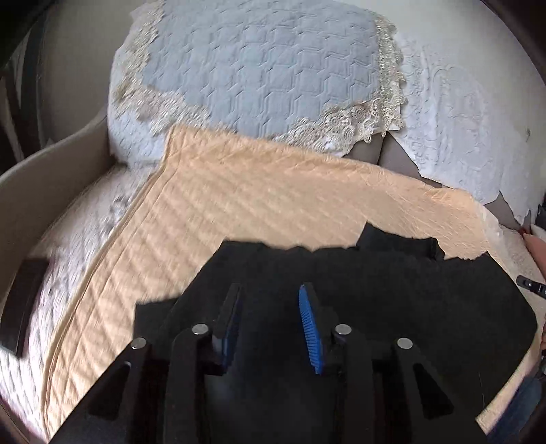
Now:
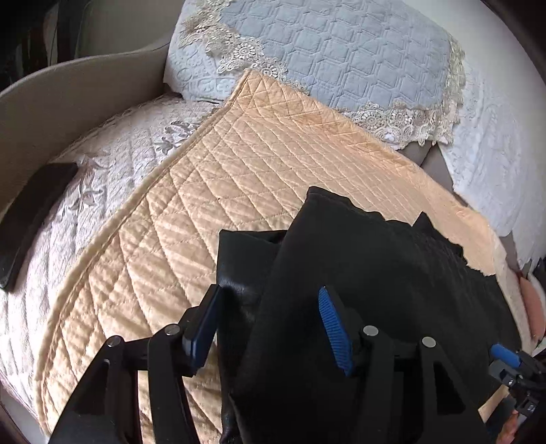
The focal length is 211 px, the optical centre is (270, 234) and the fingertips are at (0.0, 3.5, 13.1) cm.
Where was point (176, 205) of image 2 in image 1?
[110, 286]
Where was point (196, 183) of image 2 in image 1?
[125, 261]
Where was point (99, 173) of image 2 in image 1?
[63, 262]
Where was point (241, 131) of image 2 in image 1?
[169, 195]
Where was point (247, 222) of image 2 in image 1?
[160, 290]
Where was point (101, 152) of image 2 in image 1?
[64, 241]
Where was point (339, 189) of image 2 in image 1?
[264, 228]
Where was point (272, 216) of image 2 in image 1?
[183, 279]
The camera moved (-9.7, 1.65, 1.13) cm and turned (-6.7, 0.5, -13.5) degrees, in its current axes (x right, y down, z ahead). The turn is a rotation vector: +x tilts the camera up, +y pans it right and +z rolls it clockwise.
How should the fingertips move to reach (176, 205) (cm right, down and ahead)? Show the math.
Same point in image 1: (110, 286)
Lens distortion: too large to triangulate
Depth by eye ≈ 15.7 cm
Right of the camera ≈ -7.5 cm
Down from the camera ≈ -2.3 cm
Offset = (right, down, depth) - fingertips = (-7.5, -2.3, 15.7) - (0.0, 3.5, 13.1) = (-7.5, -5.8, 2.6) cm
Would the fingertips close on that exact spot? no
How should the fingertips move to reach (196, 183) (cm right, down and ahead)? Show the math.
Same point in image 1: (125, 261)
Lens distortion: too large to triangulate
Depth by eye ≈ 18.1 cm
Right of the camera ≈ -6.7 cm
Down from the camera ≈ -4.7 cm
Offset = (right, down, depth) - fingertips = (-6.7, -4.7, 18.1) - (0.0, 3.5, 13.1) = (-6.7, -8.2, 5.0) cm
Would the fingertips close on that exact spot? no
